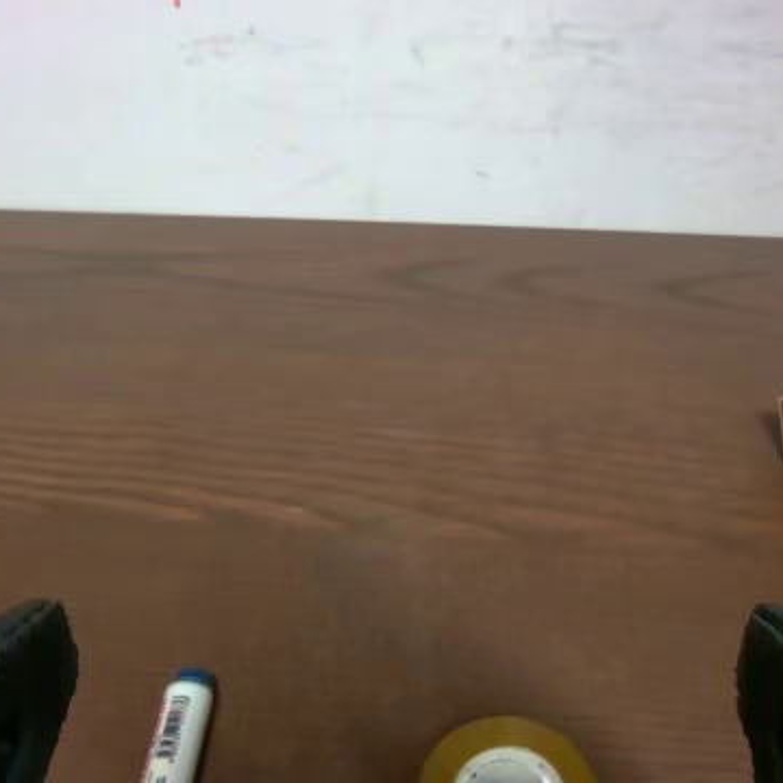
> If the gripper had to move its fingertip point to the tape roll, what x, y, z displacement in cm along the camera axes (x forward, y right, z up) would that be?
(11.9, 3.5, -7.5)
